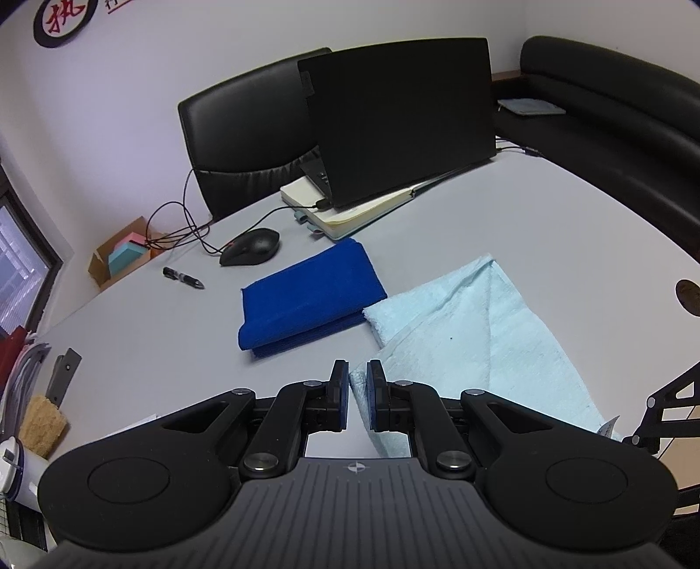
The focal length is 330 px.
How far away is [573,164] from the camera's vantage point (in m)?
1.308

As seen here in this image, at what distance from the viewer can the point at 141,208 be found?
1.443 meters

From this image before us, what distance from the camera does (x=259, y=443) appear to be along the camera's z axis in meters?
0.067

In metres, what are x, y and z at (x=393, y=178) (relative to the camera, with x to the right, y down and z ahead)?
(0.052, -0.164, 0.471)

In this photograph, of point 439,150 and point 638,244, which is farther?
point 439,150

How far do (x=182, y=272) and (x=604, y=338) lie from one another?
61.8 cm

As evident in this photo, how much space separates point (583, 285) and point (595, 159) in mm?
1390

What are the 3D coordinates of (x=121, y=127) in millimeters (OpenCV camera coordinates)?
(-1146, -780, 1136)

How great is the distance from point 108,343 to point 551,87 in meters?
2.434

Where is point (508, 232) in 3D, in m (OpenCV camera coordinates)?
(0.195, -0.073, 0.395)

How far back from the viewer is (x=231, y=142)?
0.783 meters

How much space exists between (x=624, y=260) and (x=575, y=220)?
3.76 inches

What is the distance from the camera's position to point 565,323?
28.4 centimetres

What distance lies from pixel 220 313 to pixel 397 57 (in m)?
0.421

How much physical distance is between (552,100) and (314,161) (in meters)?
1.901

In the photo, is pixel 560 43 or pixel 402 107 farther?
pixel 560 43

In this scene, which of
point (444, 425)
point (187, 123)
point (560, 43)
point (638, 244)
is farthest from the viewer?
point (560, 43)

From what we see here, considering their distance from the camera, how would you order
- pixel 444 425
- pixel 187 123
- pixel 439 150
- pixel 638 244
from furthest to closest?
pixel 187 123, pixel 439 150, pixel 638 244, pixel 444 425

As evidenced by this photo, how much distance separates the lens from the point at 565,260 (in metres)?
0.339

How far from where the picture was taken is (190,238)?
59.0 cm

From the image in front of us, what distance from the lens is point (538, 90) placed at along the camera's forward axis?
1.644 m

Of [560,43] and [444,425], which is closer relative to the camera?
[444,425]

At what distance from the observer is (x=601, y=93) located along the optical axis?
4.159 ft
